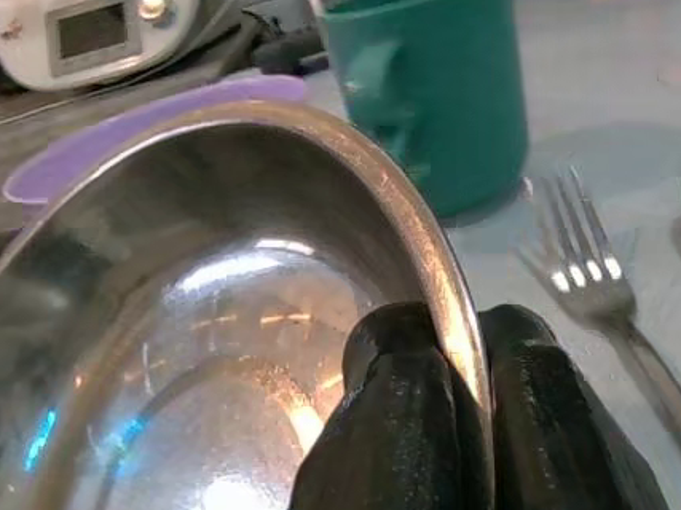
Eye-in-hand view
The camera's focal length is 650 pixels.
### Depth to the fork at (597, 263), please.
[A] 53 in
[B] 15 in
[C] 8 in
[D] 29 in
C

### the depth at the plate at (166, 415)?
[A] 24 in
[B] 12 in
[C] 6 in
C

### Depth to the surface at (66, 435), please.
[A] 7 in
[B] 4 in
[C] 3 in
A

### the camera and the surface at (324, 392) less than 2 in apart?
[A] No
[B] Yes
A

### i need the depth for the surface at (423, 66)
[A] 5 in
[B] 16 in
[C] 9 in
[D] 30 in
C

